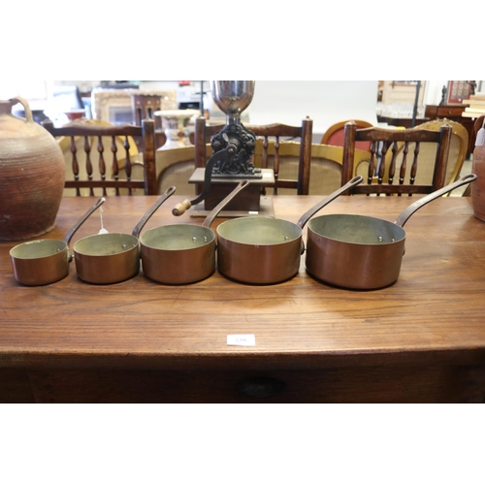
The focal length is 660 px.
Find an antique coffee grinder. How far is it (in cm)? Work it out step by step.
Position in the image: (231, 157)
Edges: (226, 214), (237, 80)
Span in the image = sqrt((237 - 226)^2 + (214 - 80)^2) = 134 px
Real span: about 36.1 cm
Depth = focal length * real span / span in the image = 660 * 36.1 / 134 = 177.8 cm
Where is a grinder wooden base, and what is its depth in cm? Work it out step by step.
Position in the image: (241, 199)
Edges: (189, 182), (272, 204)
Span in the image = sqrt((272 - 189)^2 + (204 - 182)^2) = 86 px
Real span: about 23.1 cm
Depth = focal length * real span / span in the image = 660 * 23.1 / 86 = 177.3 cm
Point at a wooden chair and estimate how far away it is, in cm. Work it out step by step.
Position in the image: (264, 158)
Edges: (191, 136), (310, 159)
Span in the image = sqrt((310 - 191)^2 + (159 - 136)^2) = 121 px
Real span: about 41.1 cm
Depth = focal length * real span / span in the image = 660 * 41.1 / 121 = 224.2 cm
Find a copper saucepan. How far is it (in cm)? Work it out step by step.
Position in the image: (362, 245)
Edges: (309, 271), (474, 177)
Span in the image = sqrt((474 - 309)^2 + (271 - 177)^2) = 190 px
Real span: about 39.5 cm
Depth = focal length * real span / span in the image = 660 * 39.5 / 190 = 137.2 cm
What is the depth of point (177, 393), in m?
1.291
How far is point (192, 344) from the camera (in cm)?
121.7
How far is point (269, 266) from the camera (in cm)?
136.9
